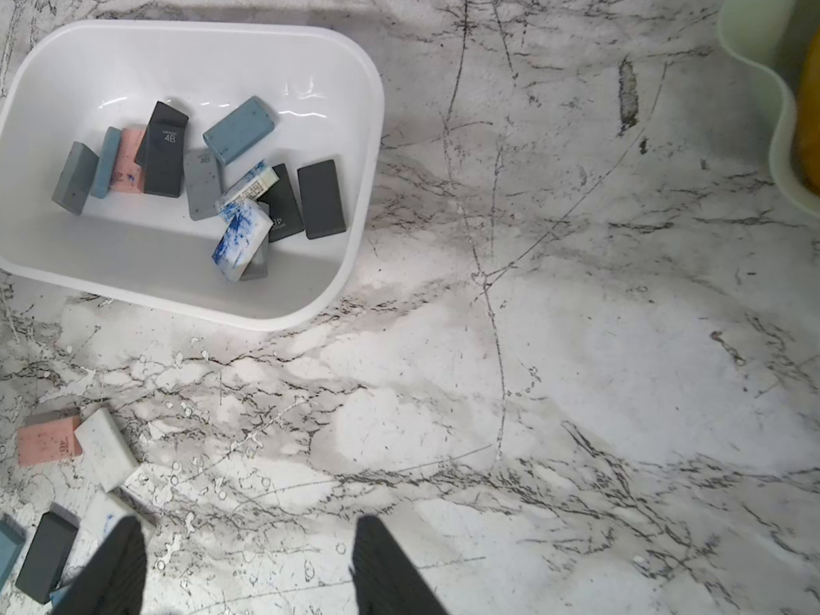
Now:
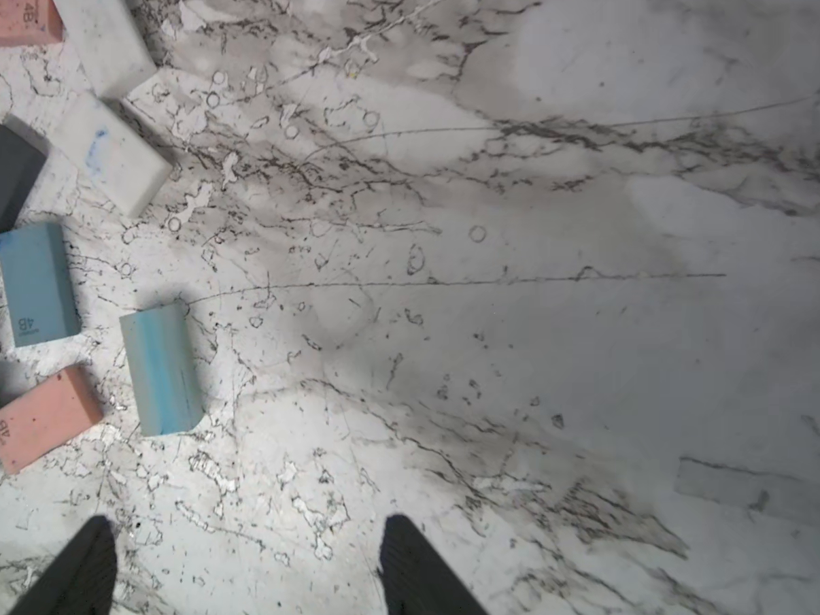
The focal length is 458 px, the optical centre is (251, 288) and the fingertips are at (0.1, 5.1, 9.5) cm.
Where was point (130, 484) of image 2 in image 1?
out of view
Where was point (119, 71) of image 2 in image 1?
[117, 477]
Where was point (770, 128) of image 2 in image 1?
[480, 463]
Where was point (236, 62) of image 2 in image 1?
[184, 455]
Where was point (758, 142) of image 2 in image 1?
[476, 472]
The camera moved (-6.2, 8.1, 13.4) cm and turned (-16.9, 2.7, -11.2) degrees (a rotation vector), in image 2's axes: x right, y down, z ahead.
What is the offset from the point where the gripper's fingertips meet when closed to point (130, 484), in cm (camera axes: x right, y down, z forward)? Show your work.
Same point in image 1: out of view, so can't triangulate
Estimated depth: about 19.1 cm
Right of the camera: about -5.0 cm
Down from the camera: about 7.6 cm
From the fingertips = (right, down, depth) - fingertips = (-5.0, 7.6, 19.1) - (0.1, 5.1, 9.5) = (-5.1, 2.5, 9.6) cm
If I closed now, would that point be between the fingertips? no
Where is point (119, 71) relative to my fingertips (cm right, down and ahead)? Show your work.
Same point in image 1: (117, 477)
Lens distortion: small, but non-square pixels can throw off triangulation
Estimated depth: about 17.7 cm
Right of the camera: about -5.1 cm
Down from the camera: about -7.8 cm
From the fingertips = (right, down, depth) - fingertips = (-5.1, -7.8, 17.7) - (0.1, 5.1, 9.5) = (-5.2, -12.9, 8.2) cm
If I closed now, would that point be between the fingertips? no
